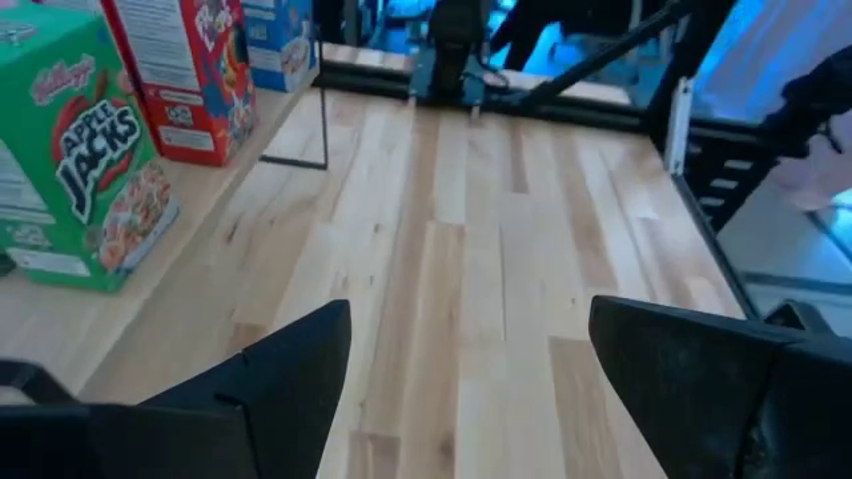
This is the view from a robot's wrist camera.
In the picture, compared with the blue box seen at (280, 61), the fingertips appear lower.
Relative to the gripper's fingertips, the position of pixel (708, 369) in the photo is lower.
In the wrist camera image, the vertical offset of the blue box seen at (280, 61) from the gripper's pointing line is 7.8 centimeters up.
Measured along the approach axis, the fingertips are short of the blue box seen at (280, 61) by 32.3 centimeters.
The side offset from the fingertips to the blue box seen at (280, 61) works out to 14.7 centimeters left.
